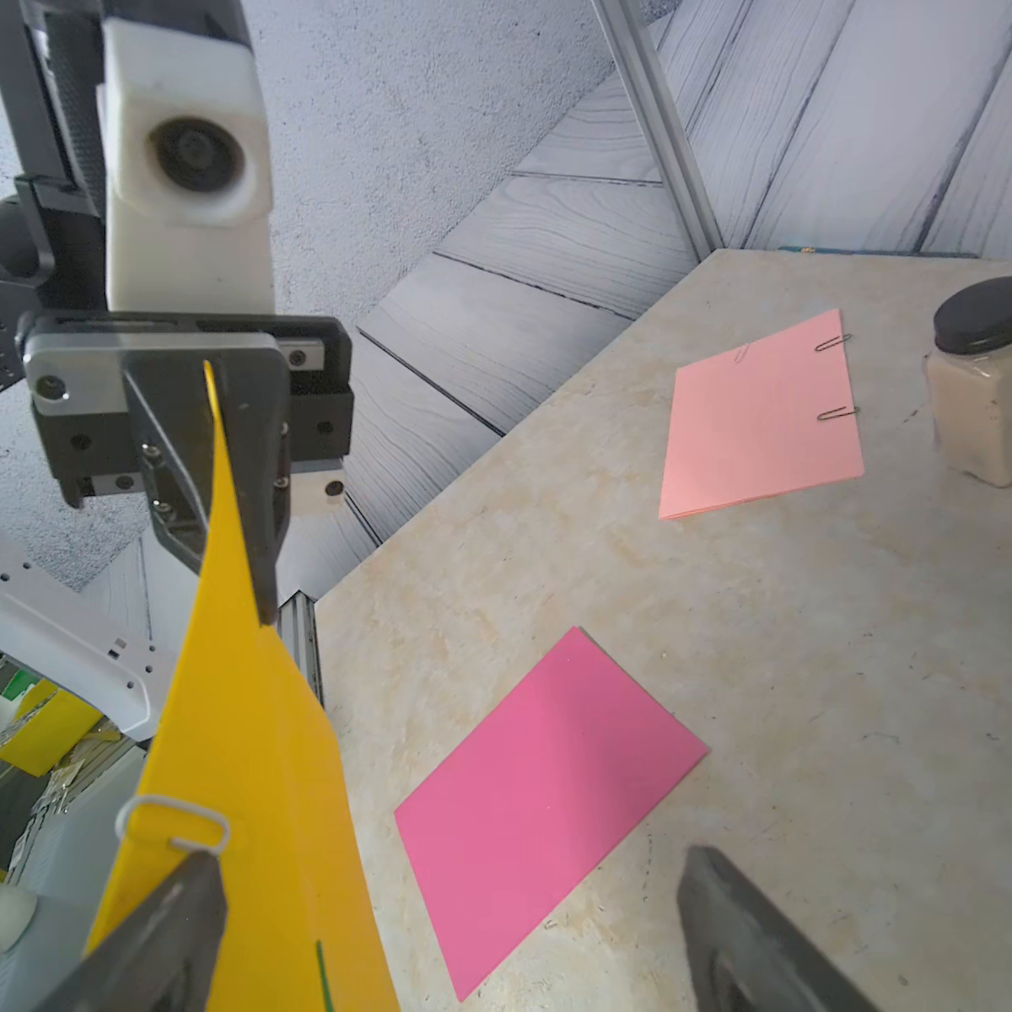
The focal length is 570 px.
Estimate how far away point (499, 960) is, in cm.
33.9
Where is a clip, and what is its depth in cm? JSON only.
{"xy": [147, 799], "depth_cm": 8.7}
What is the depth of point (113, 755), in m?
0.839
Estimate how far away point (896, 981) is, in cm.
23.7
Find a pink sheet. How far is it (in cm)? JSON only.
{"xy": [579, 753], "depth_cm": 39.1}
